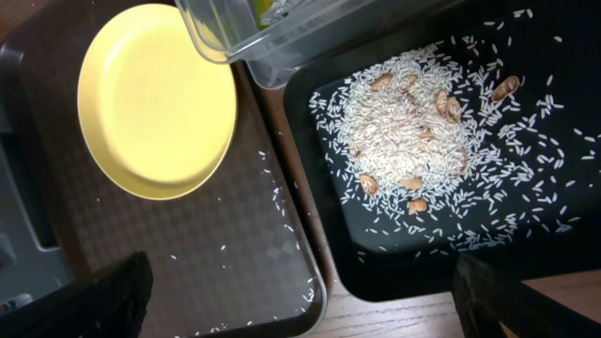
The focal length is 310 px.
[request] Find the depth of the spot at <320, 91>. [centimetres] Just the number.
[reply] 26.4
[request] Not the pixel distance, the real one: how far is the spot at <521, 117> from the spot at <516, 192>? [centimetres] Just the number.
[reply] 5.6
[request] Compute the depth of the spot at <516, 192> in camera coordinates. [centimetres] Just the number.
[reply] 23.0
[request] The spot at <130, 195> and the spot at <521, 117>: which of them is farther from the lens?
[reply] spot at <130, 195>
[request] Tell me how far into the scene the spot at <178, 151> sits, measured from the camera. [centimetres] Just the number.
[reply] 31.1
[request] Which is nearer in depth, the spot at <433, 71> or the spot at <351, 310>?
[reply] spot at <433, 71>
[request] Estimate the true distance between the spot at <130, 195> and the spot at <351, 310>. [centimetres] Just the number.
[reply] 26.3
